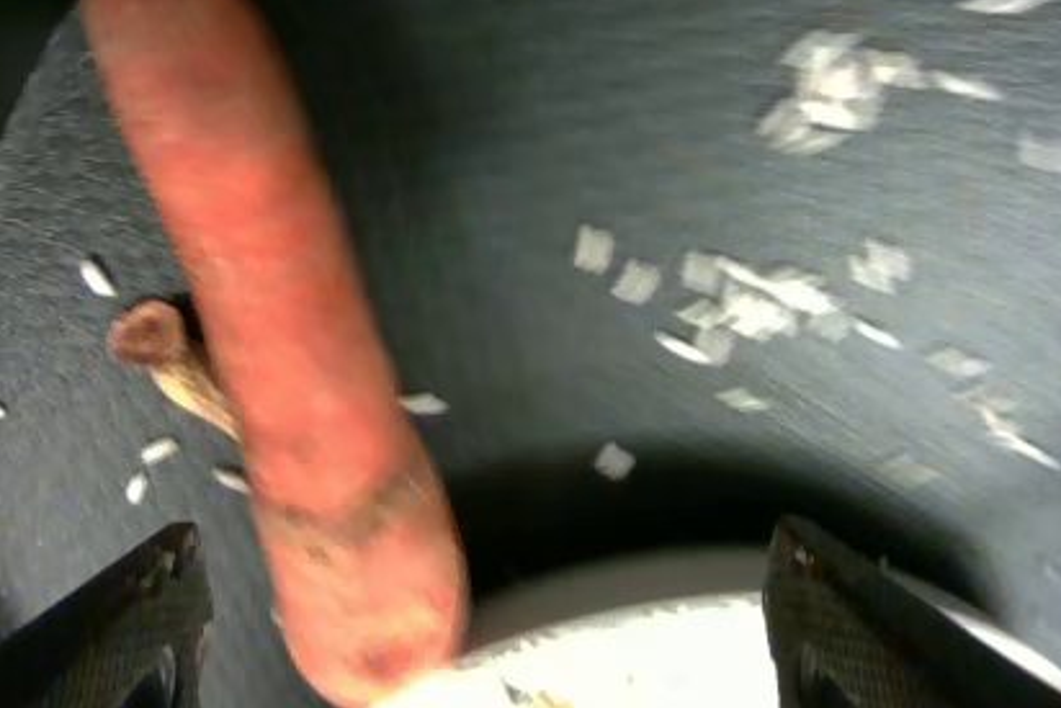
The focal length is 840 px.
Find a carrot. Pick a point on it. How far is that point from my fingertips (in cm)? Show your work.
Where the fingertips would meet: pixel (485, 564), depth ≈ 9.5 cm
Carrot: pixel (351, 511), depth ≈ 11.9 cm
Forward = object depth - fingertip depth = 11.9 - 9.5 = 2.4 cm
Right of the fingertips ≈ -1.9 cm
Down from the fingertips ≈ 0.1 cm
Distance = sqrt(forward^2 + right^2 + down^2) = sqrt(2.4^2 + (-1.9)^2 + 0.1^2) = 3.1 cm
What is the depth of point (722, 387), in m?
0.141
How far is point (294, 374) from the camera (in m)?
0.109
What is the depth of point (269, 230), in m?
0.102
